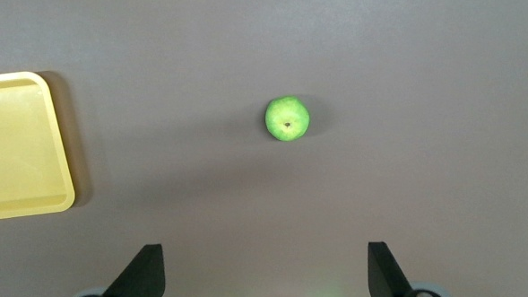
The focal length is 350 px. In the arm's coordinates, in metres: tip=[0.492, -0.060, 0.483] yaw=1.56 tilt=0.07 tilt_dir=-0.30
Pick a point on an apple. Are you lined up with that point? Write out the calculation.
Apple: at (287, 118)
Spot straight below the gripper: (284, 113)
Error right in the picture ~ 0.004 m
Error up in the picture ~ -0.009 m
Picture right, in the arm's axes = (cos(yaw), sin(yaw)) = (cos(1.56), sin(1.56)) = (0.011, 1.000)
Picture up, in the arm's axes = (-sin(yaw), cos(yaw)) = (-1.000, 0.011)
Move = error right * picture right + error up * picture up = 0.004 * (0.011, 1.000) + (-0.009) * (-1.000, 0.011) = (0.009, 0.004) m
Goal = tip + move = (0.492, -0.060) + (0.009, 0.004) = (0.501, -0.056) m
Distance to move = sqrt(0.009**2 + 0.004**2) = 0.010 m
Lined up (within 0.02 m)? 0.010 < 0.02, so yes
